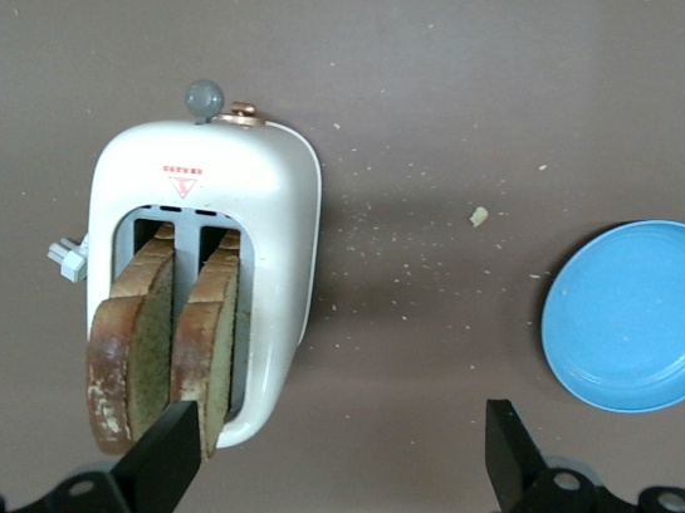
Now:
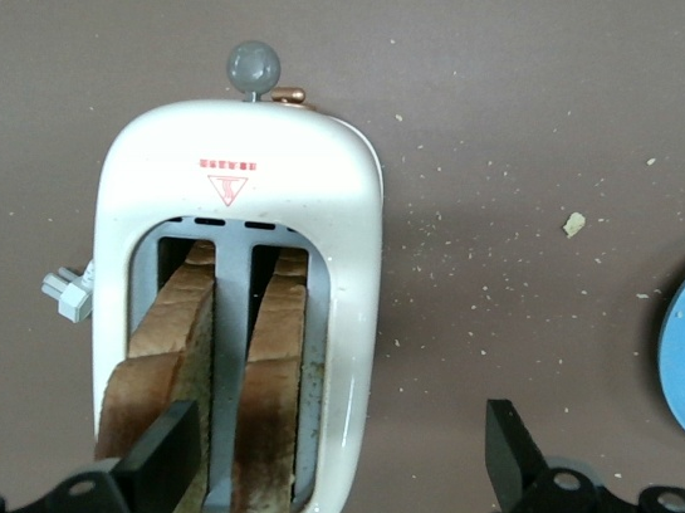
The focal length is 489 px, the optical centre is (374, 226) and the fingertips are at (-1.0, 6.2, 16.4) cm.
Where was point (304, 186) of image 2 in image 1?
[236, 186]
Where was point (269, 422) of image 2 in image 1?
[195, 338]
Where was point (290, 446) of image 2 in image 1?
[210, 354]
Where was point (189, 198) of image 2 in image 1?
[155, 192]
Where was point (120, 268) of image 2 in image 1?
[107, 239]
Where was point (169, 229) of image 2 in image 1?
[141, 213]
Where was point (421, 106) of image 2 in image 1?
[355, 117]
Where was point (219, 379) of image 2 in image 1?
[177, 320]
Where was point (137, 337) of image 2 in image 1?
[116, 285]
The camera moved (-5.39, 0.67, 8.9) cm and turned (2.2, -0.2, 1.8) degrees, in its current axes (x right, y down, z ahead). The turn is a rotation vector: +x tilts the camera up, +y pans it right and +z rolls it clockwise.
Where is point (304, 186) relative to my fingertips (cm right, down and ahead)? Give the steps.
In image 1: (236, 186)
Lens distortion: small
With the camera's turn undone = (236, 186) rotated by (-2.2, 0.2, -1.8) degrees = (237, 209)
Shift in x = 237 - 304 = -67 px
Pixels from centre = 237 - 374 = -137 px
Depth = (focal length * move right - pixels from centre * move ahead) / shift = (489 * (-5.39) - (-137) * 8.9) / (-67) = (-2635.71 - (-1219.3)) / (-67) = -1416.41 / (-67) = 21.1 cm
Right of the camera = (x - centre x) * depth / focal length = (304 - 374) * 21.1 / 489 = -3.0 cm
Down from the camera = (y - centre y) * depth / focal length = (186 - 226) * 21.1 / 489 = -1.7 cm
Offset = (right, down, depth) - fingertips = (-3.0, -1.7, 21.1) - (-1.0, 6.2, 16.4) = (-2.0, -7.9, 4.7) cm
Between the fingers? no
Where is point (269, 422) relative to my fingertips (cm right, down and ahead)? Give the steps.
In image 1: (195, 338)
Lens distortion: small
With the camera's turn undone = (195, 338) rotated by (-2.2, 0.2, -1.8) degrees = (199, 363)
Shift in x = 199 - 269 = -70 px
Pixels from centre = 199 - 374 = -175 px
Depth = (focal length * move right - pixels from centre * move ahead) / shift = (489 * (-5.39) - (-175) * 8.9) / (-70) = (-2635.71 - (-1557.5)) / (-70) = -1078.21 / (-70) = 15.4 cm
Right of the camera = (x - centre x) * depth / focal length = (269 - 374) * 15.4 / 489 = -3.3 cm
Down from the camera = (y - centre y) * depth / focal length = (422 - 226) * 15.4 / 489 = 6.2 cm
Offset = (right, down, depth) - fingertips = (-3.3, 6.2, 15.4) - (-1.0, 6.2, 16.4) = (-2.3, 0.0, -1.0) cm
Between the fingers? maybe
